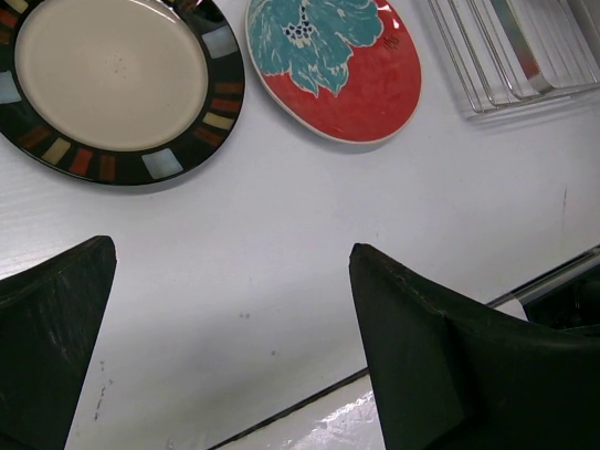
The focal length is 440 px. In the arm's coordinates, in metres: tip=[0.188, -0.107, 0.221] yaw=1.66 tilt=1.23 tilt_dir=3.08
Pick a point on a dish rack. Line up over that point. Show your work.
Dish rack: at (518, 30)
Going straight down, the gripper lands at: (137, 299)
Error right in the picture ≈ 0.344 m
Error up in the picture ≈ 0.272 m
Picture right, in the arm's axes = (cos(yaw), sin(yaw)) = (cos(1.66), sin(1.66)) = (-0.089, 0.996)
Picture up, in the arm's axes = (-sin(yaw), cos(yaw)) = (-0.996, -0.089)
Move = error right × picture right + error up × picture up = 0.344 × (-0.089, 0.996) + 0.272 × (-0.996, -0.089) = (-0.302, 0.318) m
Target = tip + move = (0.188, -0.107) + (-0.302, 0.318) = (-0.114, 0.211) m
Length of the move = √((-0.302)² + 0.318²) = 0.439 m
Lined up before moving (within 0.02 m)? 0.439 ≥ 0.02, so no
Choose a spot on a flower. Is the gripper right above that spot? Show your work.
Flower: at (312, 12)
Going straight down, the gripper lands at: (137, 299)
Error right in the picture ≈ 0.158 m
Error up in the picture ≈ 0.310 m
Picture right, in the arm's axes = (cos(yaw), sin(yaw)) = (cos(1.66), sin(1.66)) = (-0.089, 0.996)
Picture up, in the arm's axes = (-sin(yaw), cos(yaw)) = (-0.996, -0.089)
Move = error right × picture right + error up × picture up = 0.158 × (-0.089, 0.996) + 0.310 × (-0.996, -0.089) = (-0.323, 0.130) m
Target = tip + move = (0.188, -0.107) + (-0.323, 0.130) = (-0.135, 0.023) m
Length of the move = √((-0.323)² + 0.130²) = 0.348 m
Lined up (within 0.02 m)? 0.348 ≥ 0.02, so no
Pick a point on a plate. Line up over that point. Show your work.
Plate: at (104, 62)
Going straight down, the gripper lands at: (137, 299)
Error right in the picture ≈ -0.046 m
Error up in the picture ≈ 0.194 m
Picture right, in the arm's axes = (cos(yaw), sin(yaw)) = (cos(1.66), sin(1.66)) = (-0.089, 0.996)
Picture up, in the arm's axes = (-sin(yaw), cos(yaw)) = (-0.996, -0.089)
Move = error right × picture right + error up × picture up = -0.046 × (-0.089, 0.996) + 0.194 × (-0.996, -0.089) = (-0.189, -0.063) m
Target = tip + move = (0.188, -0.107) + (-0.189, -0.063) = (-0.001, -0.170) m
Length of the move = √((-0.189)² + (-0.063)²) = 0.199 m
Lined up before moving (within 0.02 m)? 0.199 ≥ 0.02, so no
